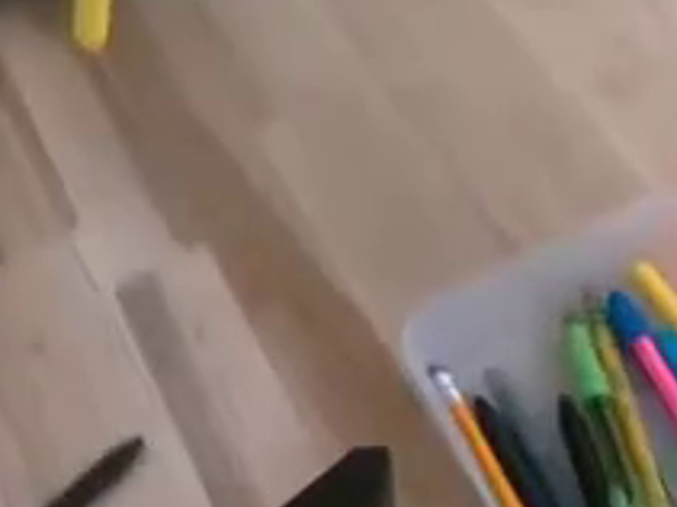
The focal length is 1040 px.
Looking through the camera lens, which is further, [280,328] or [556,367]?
[280,328]

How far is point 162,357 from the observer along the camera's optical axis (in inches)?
17.04

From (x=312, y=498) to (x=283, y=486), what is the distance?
1.023ft

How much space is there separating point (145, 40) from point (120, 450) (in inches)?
8.70

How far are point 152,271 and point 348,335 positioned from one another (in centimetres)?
9.3

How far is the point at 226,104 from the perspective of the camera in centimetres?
50.3

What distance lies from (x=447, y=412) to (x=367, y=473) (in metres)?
0.299

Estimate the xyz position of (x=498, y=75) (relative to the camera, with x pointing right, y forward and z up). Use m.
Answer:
(0.076, 0.488, 0.083)

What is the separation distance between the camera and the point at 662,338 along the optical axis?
38.5 cm

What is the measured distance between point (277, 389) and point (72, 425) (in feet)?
0.271

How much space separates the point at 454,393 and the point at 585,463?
0.187ft

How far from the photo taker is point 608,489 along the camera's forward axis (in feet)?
1.159

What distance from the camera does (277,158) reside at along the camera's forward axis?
0.480 meters

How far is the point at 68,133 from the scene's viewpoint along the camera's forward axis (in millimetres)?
507

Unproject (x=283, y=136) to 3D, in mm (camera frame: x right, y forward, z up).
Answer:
(-23, 486, 53)

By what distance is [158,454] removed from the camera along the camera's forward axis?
40.9 centimetres

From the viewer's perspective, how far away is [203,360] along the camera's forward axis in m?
0.429

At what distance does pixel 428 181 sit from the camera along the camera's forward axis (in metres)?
0.460

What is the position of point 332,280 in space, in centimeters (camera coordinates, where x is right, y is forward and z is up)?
(-0.1, 43.9, -1.2)
